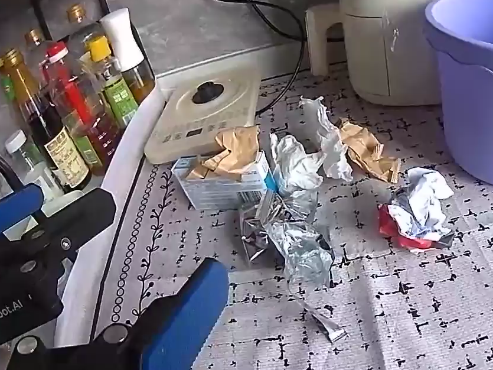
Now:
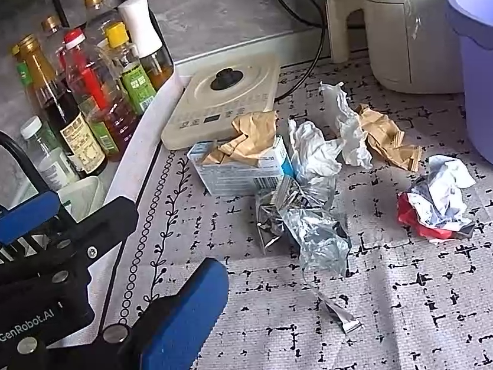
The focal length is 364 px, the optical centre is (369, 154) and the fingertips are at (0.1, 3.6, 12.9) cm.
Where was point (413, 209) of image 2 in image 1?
[393, 221]
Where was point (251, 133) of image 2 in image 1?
[234, 149]
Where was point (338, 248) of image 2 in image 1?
[322, 260]
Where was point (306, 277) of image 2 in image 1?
[291, 288]
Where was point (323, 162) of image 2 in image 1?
[305, 176]
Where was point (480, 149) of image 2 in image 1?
[459, 160]
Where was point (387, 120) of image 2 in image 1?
[366, 133]
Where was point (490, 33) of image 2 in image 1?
[467, 49]
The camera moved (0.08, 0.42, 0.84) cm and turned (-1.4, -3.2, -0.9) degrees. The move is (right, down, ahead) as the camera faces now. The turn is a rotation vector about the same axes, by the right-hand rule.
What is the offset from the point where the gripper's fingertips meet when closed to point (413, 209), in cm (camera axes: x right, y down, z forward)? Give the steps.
In image 1: (393, 221)
Lens distortion: small
Corrected for the turn = (393, 221) rotated by (1.4, 3.2, 0.9) degrees = (412, 213)
Disparity in y = 213 - 209 = 4 px, too small to triangulate
Depth: about 28.1 cm
Right of the camera = (x - centre x) * depth / focal length = (413 - 369) * 28.1 / 364 = 3.4 cm
Down from the camera = (y - centre y) * depth / focal length = (209 - 154) * 28.1 / 364 = 4.2 cm
From the fingertips = (right, down, depth) - fingertips = (3.4, 4.2, 28.1) - (0.1, 3.6, 12.9) = (3.3, 0.6, 15.2) cm
Between the fingers? no
